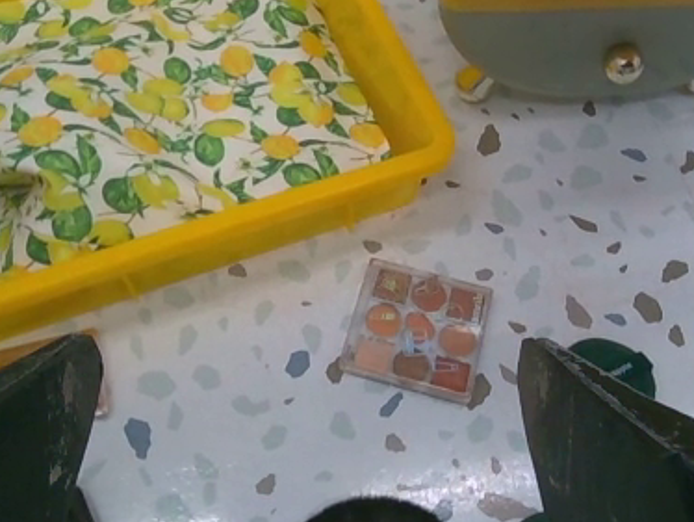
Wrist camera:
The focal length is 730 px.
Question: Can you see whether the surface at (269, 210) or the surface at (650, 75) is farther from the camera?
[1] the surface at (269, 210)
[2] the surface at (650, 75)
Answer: [2]

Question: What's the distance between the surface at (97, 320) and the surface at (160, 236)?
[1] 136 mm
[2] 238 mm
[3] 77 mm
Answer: [3]

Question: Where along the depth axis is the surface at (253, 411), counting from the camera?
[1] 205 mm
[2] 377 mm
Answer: [2]

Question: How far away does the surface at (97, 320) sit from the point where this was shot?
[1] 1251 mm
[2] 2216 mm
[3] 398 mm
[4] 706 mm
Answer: [3]

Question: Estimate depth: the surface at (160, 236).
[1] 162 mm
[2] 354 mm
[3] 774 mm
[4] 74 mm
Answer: [2]

